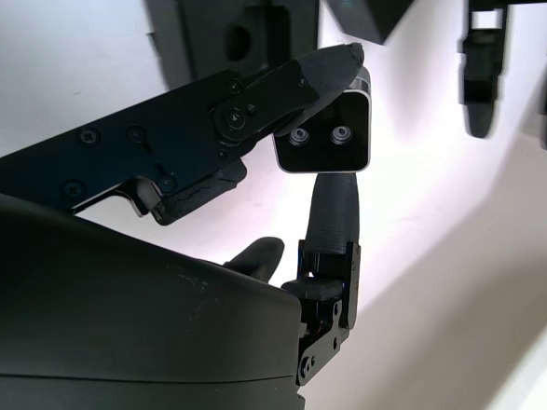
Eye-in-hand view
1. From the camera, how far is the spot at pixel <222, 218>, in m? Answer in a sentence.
The camera's distance to the spot at pixel <222, 218> comes out to 0.300 m.
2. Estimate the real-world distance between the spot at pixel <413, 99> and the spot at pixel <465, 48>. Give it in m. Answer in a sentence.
A string stretched from the spot at pixel <413, 99> to the spot at pixel <465, 48> would measure 0.142 m.
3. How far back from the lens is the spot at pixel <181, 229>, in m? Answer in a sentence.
The spot at pixel <181, 229> is at a depth of 0.276 m.
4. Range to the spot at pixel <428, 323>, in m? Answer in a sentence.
Seen from the camera, the spot at pixel <428, 323> lies at a depth of 0.933 m.
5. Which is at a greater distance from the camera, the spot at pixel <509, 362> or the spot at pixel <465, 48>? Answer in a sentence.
Given the spot at pixel <509, 362> and the spot at pixel <465, 48>, the farther one from the lens is the spot at pixel <509, 362>.
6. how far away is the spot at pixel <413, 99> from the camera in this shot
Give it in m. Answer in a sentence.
The camera depth at the spot at pixel <413, 99> is 0.395 m.
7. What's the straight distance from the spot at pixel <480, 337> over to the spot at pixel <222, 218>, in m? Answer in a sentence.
The segment joining the spot at pixel <480, 337> and the spot at pixel <222, 218> has a length of 0.865 m.
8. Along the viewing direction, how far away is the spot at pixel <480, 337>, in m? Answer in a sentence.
The distance between the lens and the spot at pixel <480, 337> is 0.890 m.
